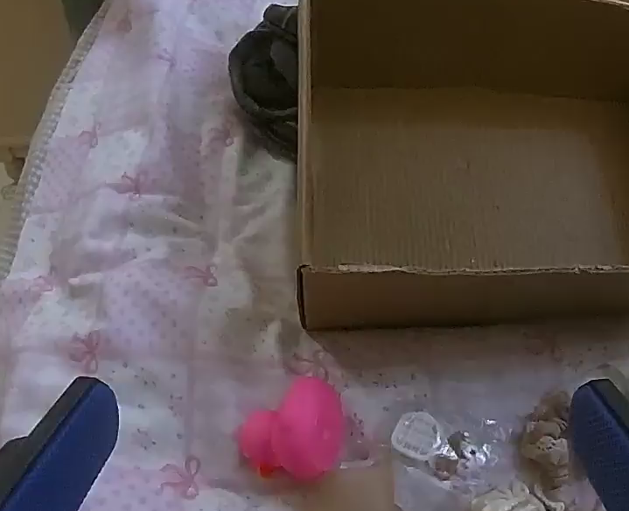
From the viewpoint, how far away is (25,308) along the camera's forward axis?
32.8 centimetres

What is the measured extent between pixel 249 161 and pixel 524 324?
222 millimetres

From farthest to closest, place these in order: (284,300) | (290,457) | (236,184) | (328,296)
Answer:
(236,184), (284,300), (328,296), (290,457)

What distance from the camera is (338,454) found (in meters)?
0.245

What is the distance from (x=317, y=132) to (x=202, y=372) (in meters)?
0.183

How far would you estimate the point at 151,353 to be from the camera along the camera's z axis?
281 mm

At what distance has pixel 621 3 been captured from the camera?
288mm

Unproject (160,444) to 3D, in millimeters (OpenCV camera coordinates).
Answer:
(-79, 97, 255)

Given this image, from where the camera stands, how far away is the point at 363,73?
0.366 metres

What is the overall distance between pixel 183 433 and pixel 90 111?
11.63 inches

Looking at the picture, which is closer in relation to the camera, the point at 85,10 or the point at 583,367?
the point at 583,367

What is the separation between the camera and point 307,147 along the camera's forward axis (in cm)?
24.2

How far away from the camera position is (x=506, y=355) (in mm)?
282

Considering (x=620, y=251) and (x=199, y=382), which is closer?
(x=199, y=382)

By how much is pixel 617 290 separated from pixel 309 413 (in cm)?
16.7

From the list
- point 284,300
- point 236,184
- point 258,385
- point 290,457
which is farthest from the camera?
point 236,184

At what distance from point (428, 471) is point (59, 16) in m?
0.840

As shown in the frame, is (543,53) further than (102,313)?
Yes

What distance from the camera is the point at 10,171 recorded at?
1058 millimetres

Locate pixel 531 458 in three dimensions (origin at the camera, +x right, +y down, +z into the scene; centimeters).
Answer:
(10.7, 10.3, 24.2)

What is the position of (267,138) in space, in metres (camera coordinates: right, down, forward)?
(-0.036, -0.088, 0.401)

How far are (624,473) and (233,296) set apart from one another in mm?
246

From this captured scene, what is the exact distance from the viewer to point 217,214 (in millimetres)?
361
